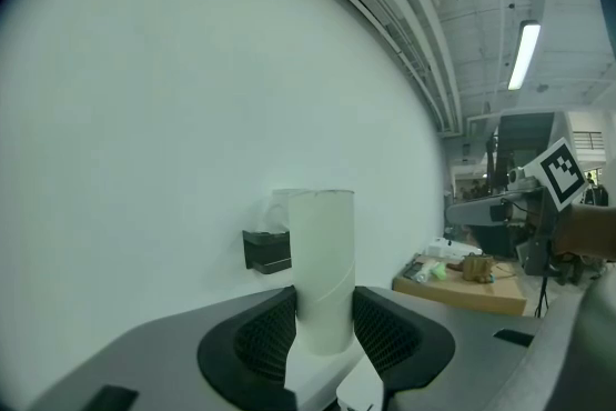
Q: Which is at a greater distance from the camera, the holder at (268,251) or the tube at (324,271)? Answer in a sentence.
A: Ranking the holder at (268,251) and the tube at (324,271) by depth, the farther comes out as the holder.
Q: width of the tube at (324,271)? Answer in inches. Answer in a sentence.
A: A grasp on the tube at (324,271) requires a jaw opening of about 1.5 inches.
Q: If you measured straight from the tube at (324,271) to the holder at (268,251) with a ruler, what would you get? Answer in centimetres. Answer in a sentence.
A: The real-world distance between the tube at (324,271) and the holder at (268,251) is approximately 34.1 centimetres.
